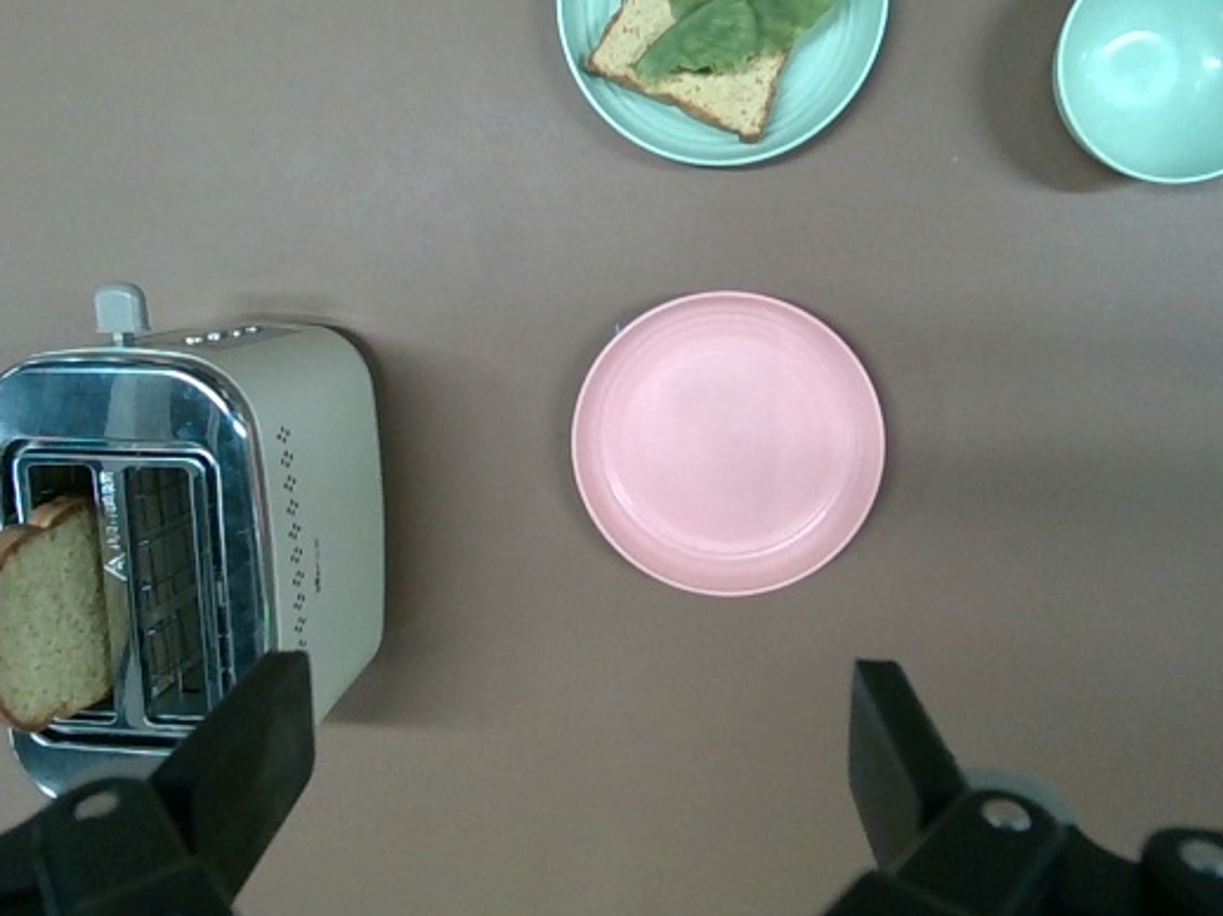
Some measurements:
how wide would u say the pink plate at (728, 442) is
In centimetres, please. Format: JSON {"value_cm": 20.3}
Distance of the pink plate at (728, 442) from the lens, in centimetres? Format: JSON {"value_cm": 60.5}
